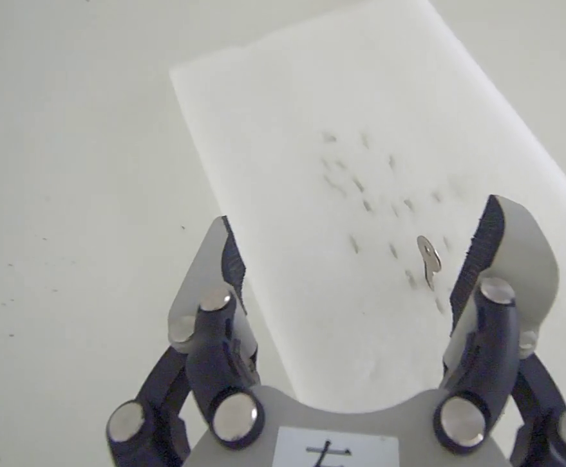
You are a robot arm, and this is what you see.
farther one between the white sheet seen at [373, 98] and the spot at pixel [562, 248]: white sheet seen at [373, 98]
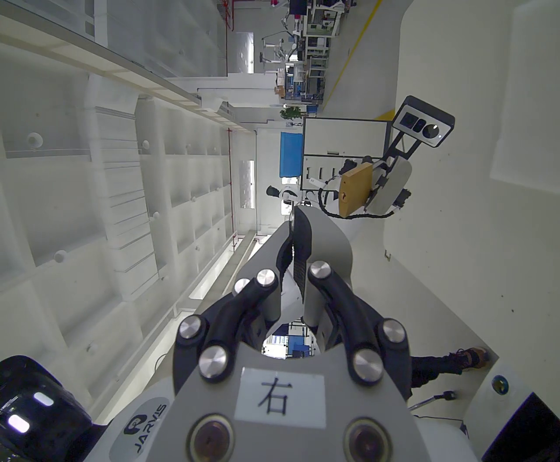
farther one between the spot at pixel [227, 437] and the padlock seen at [355, 190]: padlock seen at [355, 190]
